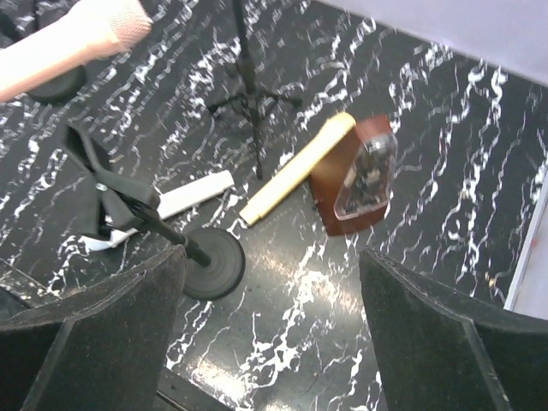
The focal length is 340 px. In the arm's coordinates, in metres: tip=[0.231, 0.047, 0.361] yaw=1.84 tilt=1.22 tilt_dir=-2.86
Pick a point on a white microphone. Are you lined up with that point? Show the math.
White microphone: at (98, 29)
Going straight down, the gripper lands at: (280, 307)
Offset right in the image ≈ -0.149 m
Offset up in the image ≈ 0.203 m
Image right, in the arm's axes = (cos(yaw), sin(yaw)) = (cos(1.84), sin(1.84)) = (-0.266, 0.964)
Image up, in the arm's axes = (-sin(yaw), cos(yaw)) = (-0.964, -0.266)
Move = offset right × image right + offset up × image up = -0.149 × (-0.266, 0.964) + 0.203 × (-0.964, -0.266) = (-0.156, -0.198) m
Goal = tip + move = (0.231, 0.047) + (-0.156, -0.198) = (0.075, -0.151) m
Length of the move = √((-0.156)² + (-0.198)²) = 0.252 m
Lined up (within 0.02 m)? 0.252 ≥ 0.02, so no
